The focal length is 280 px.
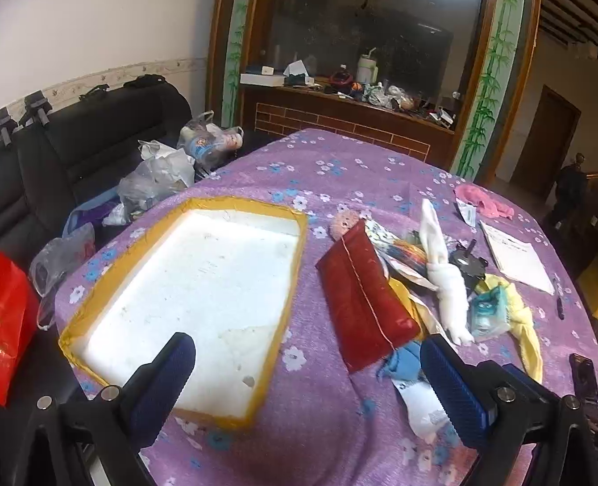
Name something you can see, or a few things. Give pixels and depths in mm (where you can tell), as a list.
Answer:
- white rolled cloth [443,285]: 297 mm
- pink cloth [483,201]: 600 mm
- black sofa [44,169]
- phone [584,384]
- red pouch [366,299]: 248 mm

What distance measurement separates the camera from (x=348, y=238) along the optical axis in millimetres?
312

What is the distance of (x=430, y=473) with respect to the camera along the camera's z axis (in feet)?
0.447

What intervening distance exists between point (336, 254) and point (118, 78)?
153.0 centimetres

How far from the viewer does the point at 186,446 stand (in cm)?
14.9

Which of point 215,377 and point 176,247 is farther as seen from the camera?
point 176,247

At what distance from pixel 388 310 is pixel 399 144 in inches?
50.39

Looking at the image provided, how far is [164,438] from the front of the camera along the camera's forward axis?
0.150m

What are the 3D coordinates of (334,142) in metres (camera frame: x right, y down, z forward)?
(0.107, -0.307, 0.789)

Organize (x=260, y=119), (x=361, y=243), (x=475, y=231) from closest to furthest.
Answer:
(x=361, y=243)
(x=475, y=231)
(x=260, y=119)

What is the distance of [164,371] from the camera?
74 mm

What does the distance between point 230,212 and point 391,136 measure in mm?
1168

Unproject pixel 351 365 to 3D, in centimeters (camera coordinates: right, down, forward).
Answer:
(4.8, 11.1, 22.9)

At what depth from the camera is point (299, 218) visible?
378 mm

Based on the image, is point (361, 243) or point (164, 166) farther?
point (164, 166)

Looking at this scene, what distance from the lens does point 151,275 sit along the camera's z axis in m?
0.276

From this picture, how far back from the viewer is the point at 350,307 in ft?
0.842

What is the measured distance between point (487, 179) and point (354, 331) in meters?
1.459
